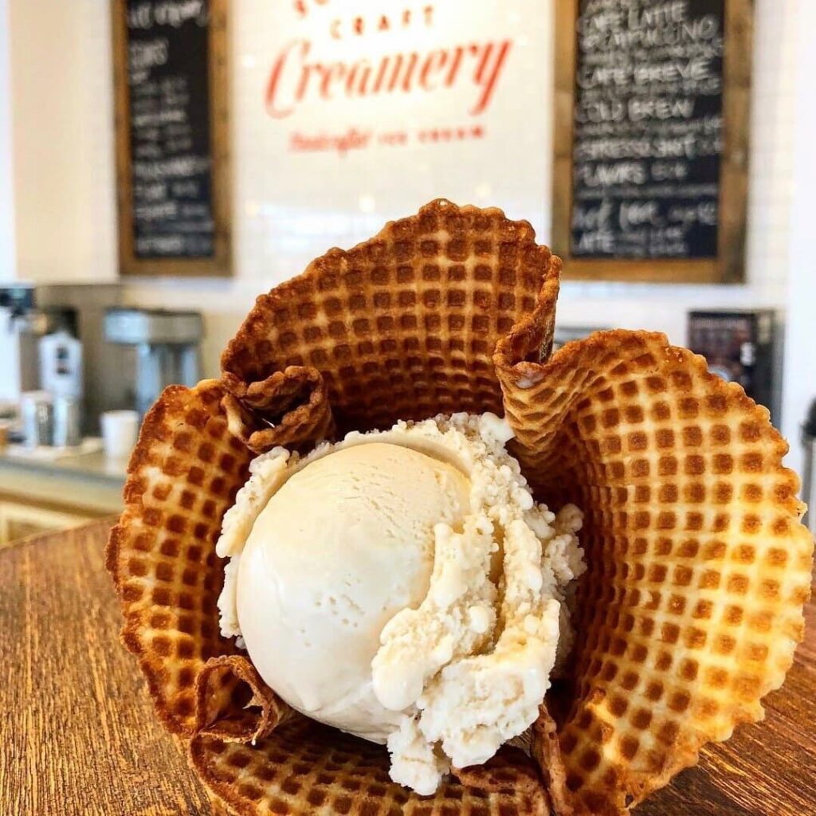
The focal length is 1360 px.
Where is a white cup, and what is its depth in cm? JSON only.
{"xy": [119, 433], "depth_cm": 292.9}
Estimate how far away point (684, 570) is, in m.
1.37
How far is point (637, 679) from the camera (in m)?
1.36
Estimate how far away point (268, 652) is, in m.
1.37
